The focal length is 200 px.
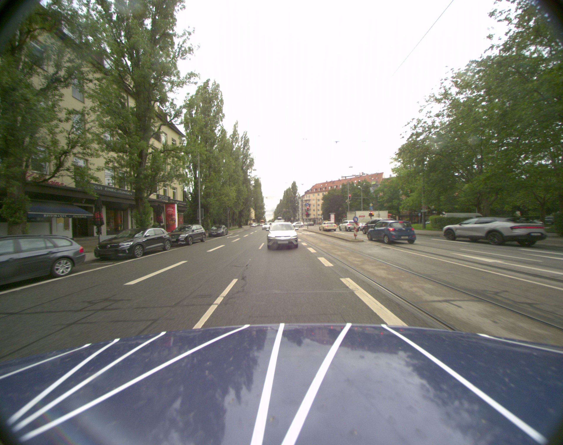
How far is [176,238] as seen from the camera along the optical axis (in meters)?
14.8

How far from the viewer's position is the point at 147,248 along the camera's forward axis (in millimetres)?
10659

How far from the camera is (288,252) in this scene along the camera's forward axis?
34.9 ft

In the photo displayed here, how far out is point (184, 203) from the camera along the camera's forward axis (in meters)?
34.9

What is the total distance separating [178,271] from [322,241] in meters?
10.7

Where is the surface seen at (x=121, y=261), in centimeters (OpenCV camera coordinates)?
(-793, 183, 976)

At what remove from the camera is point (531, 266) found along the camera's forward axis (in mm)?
6480

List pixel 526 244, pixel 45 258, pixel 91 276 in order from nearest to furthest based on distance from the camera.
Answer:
pixel 45 258, pixel 91 276, pixel 526 244

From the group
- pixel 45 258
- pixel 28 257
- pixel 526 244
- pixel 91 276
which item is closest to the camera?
pixel 28 257

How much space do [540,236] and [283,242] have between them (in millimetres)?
13049

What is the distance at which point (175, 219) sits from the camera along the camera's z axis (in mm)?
23346

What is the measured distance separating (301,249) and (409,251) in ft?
18.0

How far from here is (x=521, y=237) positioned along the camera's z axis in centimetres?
1027

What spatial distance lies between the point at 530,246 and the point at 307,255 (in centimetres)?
1285

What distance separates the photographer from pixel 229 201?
31861mm

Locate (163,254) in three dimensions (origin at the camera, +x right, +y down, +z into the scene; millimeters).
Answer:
(-7212, 1776, 11926)

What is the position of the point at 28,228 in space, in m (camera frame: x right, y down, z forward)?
(-12.46, 0.21, 9.71)

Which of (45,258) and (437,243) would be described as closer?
(45,258)

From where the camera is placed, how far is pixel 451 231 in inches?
567

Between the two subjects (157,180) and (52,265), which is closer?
(52,265)

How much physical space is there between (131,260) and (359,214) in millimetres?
38816

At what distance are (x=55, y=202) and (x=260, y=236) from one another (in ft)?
58.4

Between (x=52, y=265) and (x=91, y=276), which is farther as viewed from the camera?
(x=91, y=276)
